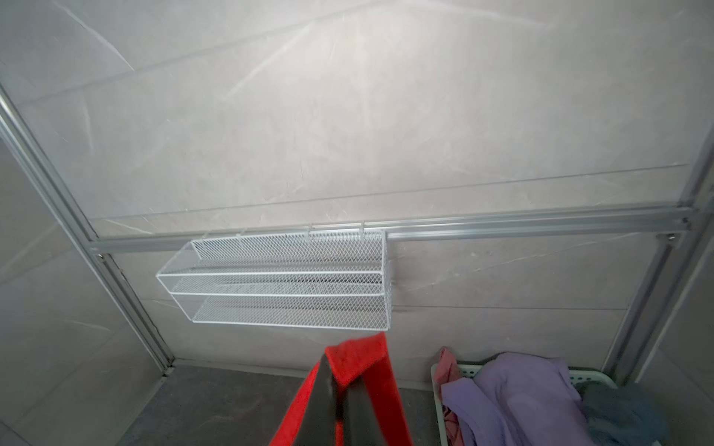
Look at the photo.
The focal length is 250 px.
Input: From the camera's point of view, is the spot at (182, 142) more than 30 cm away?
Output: Yes
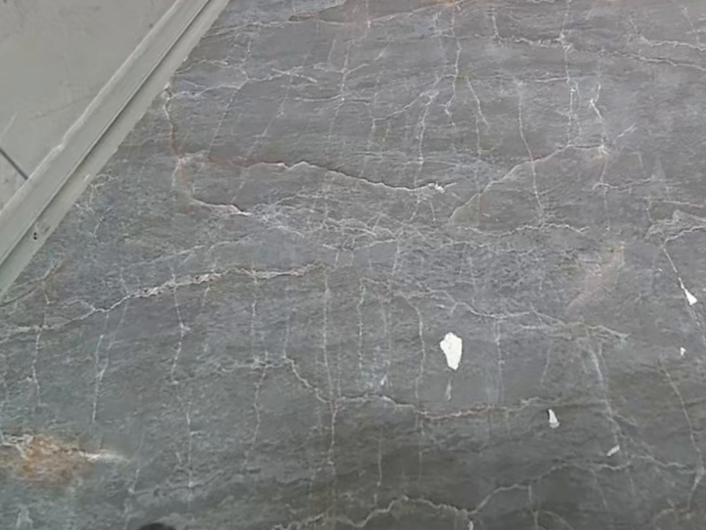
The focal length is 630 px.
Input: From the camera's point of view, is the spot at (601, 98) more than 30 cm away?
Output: No
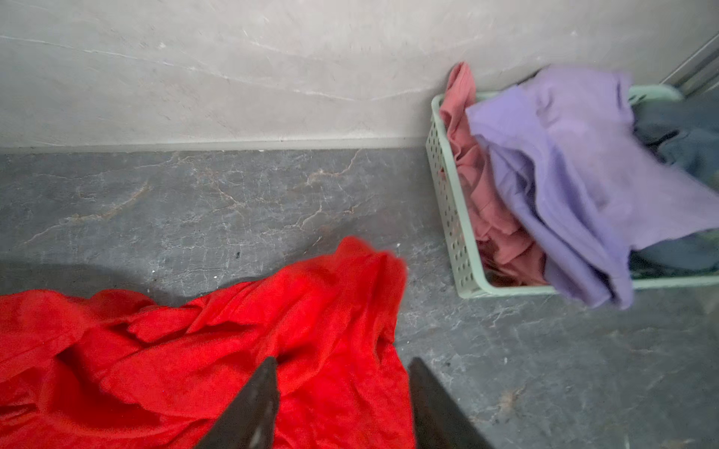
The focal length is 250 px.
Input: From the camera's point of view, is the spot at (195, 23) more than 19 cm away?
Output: Yes
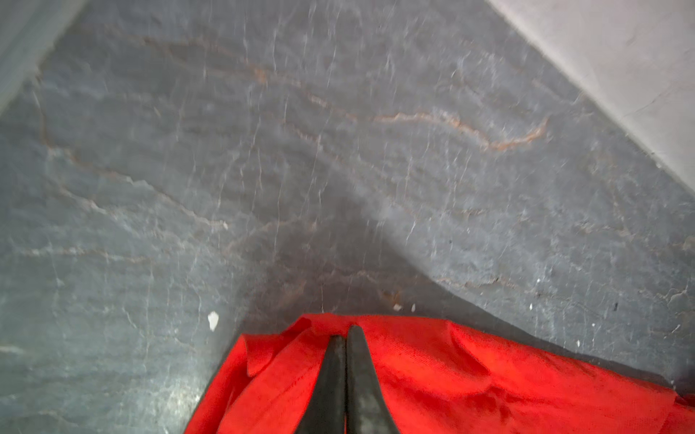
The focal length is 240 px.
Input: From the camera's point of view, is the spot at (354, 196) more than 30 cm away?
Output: No
